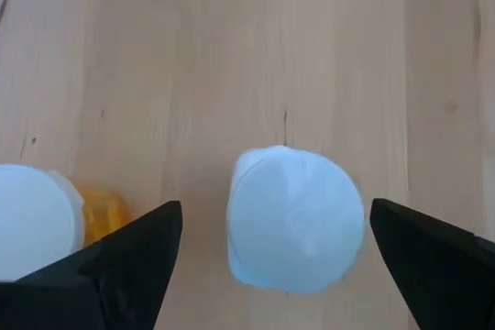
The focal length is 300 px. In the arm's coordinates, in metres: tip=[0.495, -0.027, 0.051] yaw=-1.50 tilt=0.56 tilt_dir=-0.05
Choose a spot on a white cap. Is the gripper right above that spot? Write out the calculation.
White cap: at (295, 209)
Spot straight below the gripper: (282, 213)
Gap right in the picture ≈ -0.001 m
Gap up in the picture ≈ 0.000 m
Picture right, in the arm's axes = (cos(yaw), sin(yaw)) = (cos(-1.50), sin(-1.50)) = (0.071, -0.997)
Picture up, in the arm's axes = (-sin(yaw), cos(yaw)) = (0.997, 0.071)
Move = gap right · picture right + gap up · picture up = -0.001 · (0.071, -0.997) + 0.000 · (0.997, 0.071) = (0.000, 0.001) m
New position = tip + move = (0.495, -0.027) + (0.000, 0.001) = (0.495, -0.026) m
Length of the move = √(0.000² + 0.001²) = 0.001 m
Lined up (within 0.02 m)? 0.001 < 0.02, so yes
